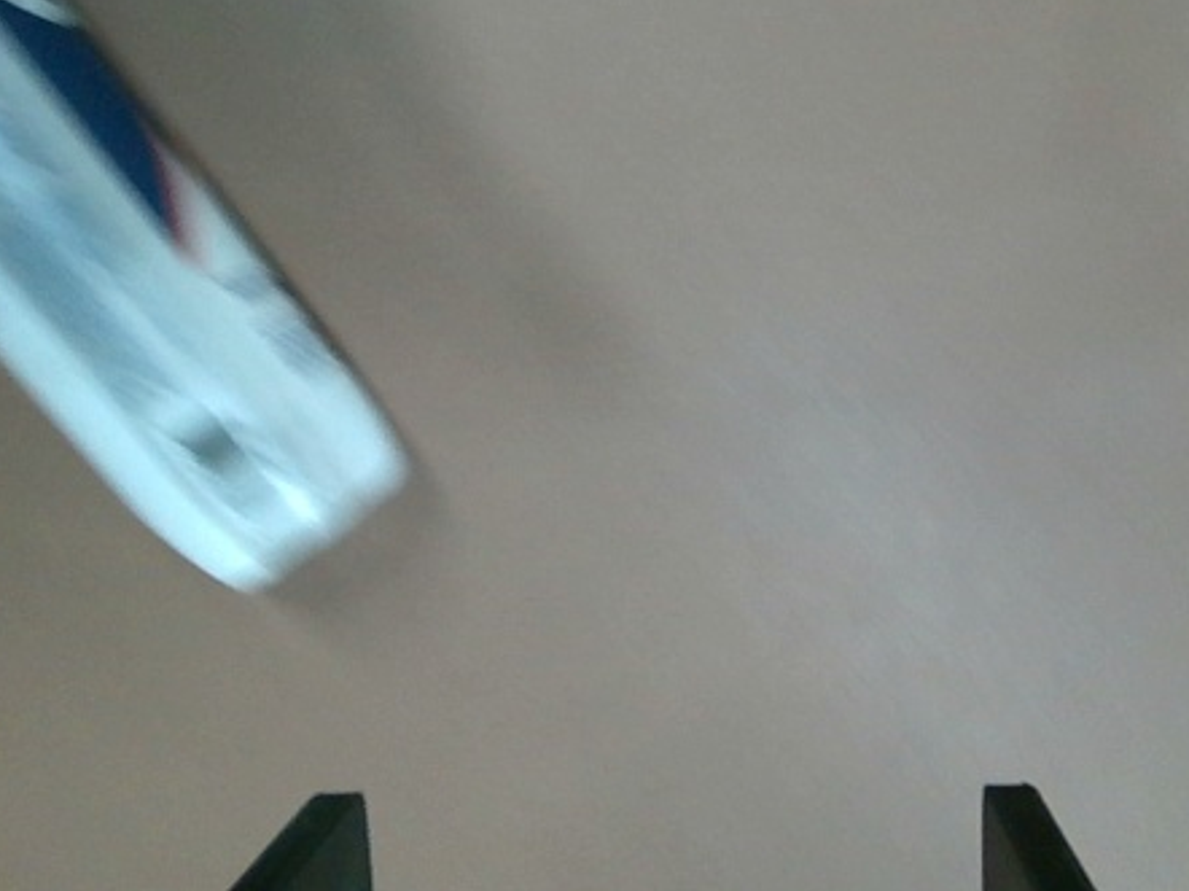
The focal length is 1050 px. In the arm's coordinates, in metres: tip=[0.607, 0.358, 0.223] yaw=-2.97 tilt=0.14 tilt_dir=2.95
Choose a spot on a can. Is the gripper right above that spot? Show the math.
Can: pixel (108, 313)
Spot straight below the gripper: (629, 488)
Gap right in the picture: about -0.141 m
Gap up in the picture: about 0.070 m
Picture right, in the arm's axes = (cos(yaw), sin(yaw)) = (cos(-2.97), sin(-2.97)) = (-0.985, -0.171)
Picture up, in the arm's axes = (-sin(yaw), cos(yaw)) = (0.171, -0.985)
Move = gap right * picture right + gap up * picture up = -0.141 * (-0.985, -0.171) + 0.070 * (0.171, -0.985) = (0.151, -0.045) m
New position = tip + move = (0.607, 0.358) + (0.151, -0.045) = (0.758, 0.313) m
Distance to move = sqrt(0.151^2 + (-0.045)^2) = 0.158 m
Lined up (within 0.02 m)? 0.158 >= 0.02, so no
